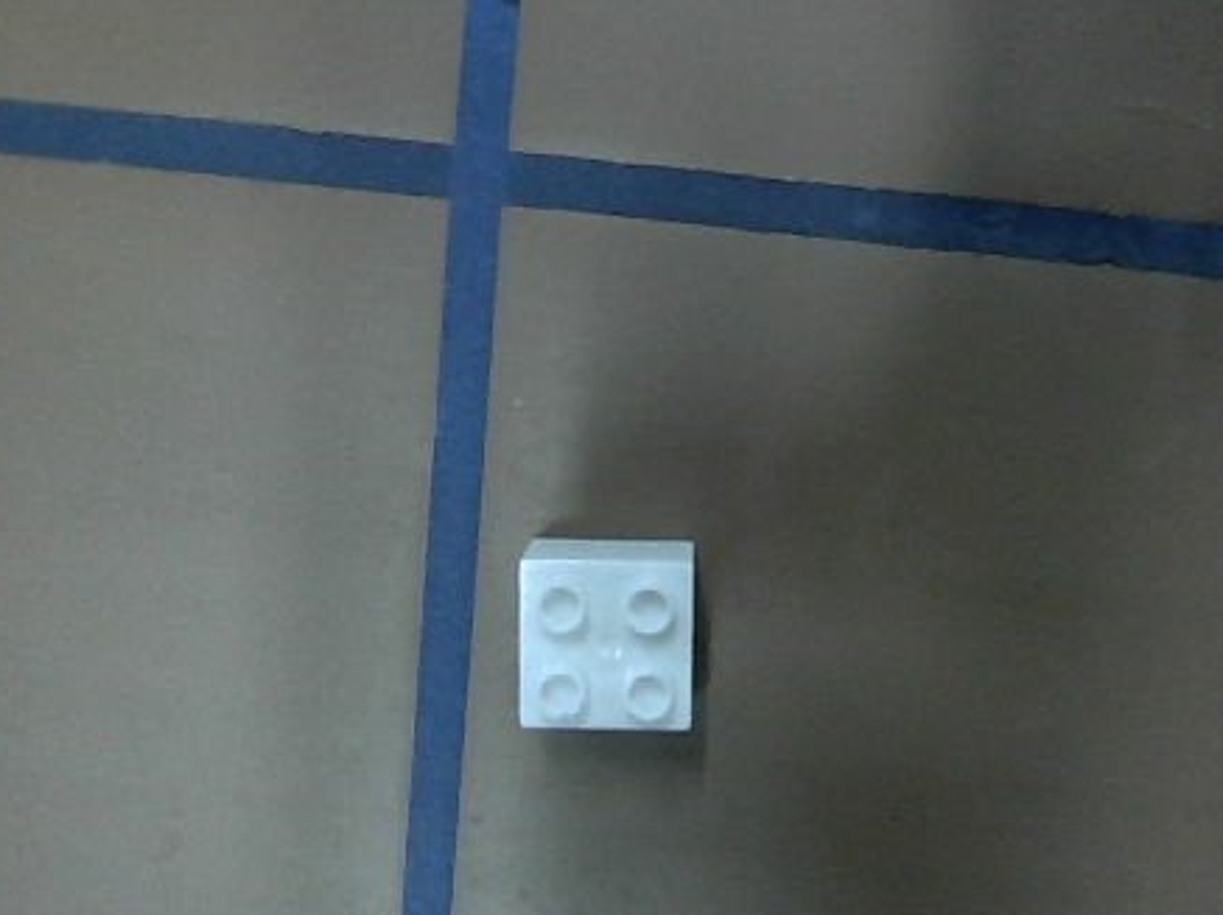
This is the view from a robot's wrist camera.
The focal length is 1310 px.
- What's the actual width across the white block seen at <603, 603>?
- Approx. 0.029m
